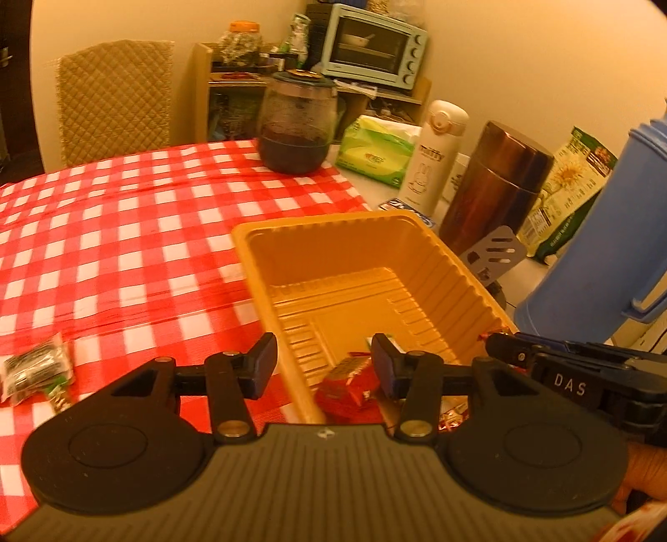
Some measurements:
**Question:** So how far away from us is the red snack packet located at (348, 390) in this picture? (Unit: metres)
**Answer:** about 0.208 metres

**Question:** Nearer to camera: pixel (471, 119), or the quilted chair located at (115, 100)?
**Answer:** the quilted chair located at (115, 100)

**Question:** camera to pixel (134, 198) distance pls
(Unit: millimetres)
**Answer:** about 371 millimetres

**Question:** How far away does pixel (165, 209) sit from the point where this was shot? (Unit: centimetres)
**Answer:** about 37.2 centimetres

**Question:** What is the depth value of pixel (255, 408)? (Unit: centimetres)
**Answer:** about 22.2 centimetres

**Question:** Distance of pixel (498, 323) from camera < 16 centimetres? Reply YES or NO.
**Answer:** NO

